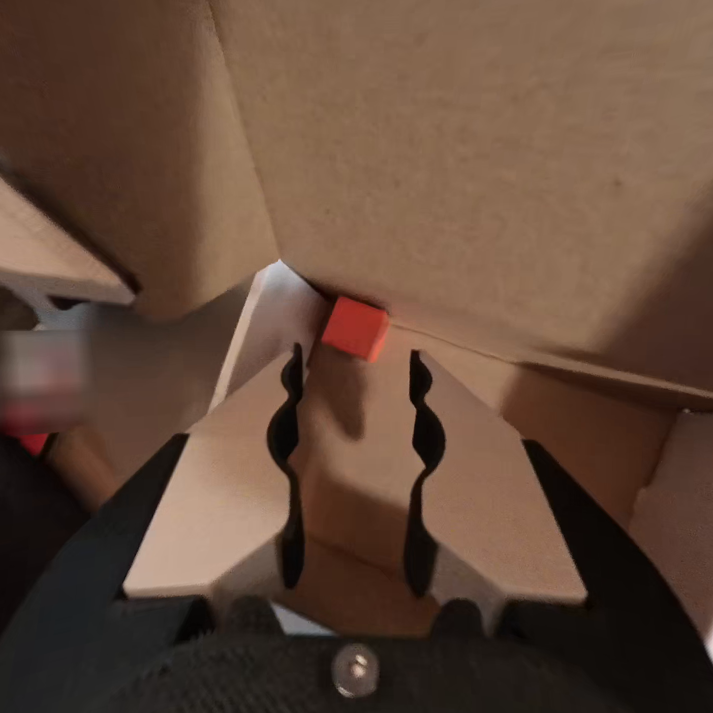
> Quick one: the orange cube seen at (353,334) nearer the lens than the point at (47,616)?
nope
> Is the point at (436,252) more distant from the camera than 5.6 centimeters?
yep
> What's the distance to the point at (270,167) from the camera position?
10.3 centimeters
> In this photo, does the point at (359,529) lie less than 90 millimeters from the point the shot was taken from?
nope
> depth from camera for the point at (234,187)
10.3 centimeters
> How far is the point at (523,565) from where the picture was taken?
6.3 centimeters
